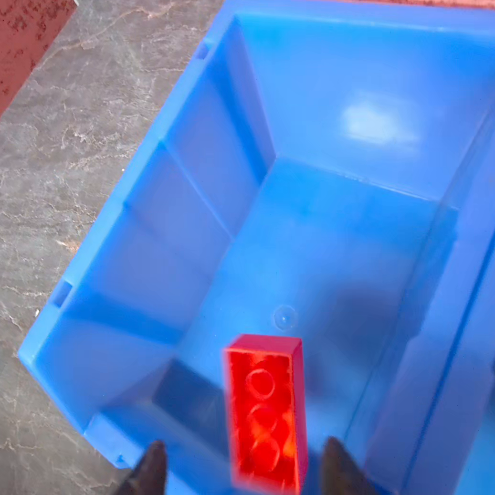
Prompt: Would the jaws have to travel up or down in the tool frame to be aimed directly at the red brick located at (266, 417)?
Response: Shift down.

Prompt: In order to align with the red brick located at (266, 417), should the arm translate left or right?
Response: My answer: right.

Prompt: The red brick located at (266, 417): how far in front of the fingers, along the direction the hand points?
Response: Looks like 4.5 cm.

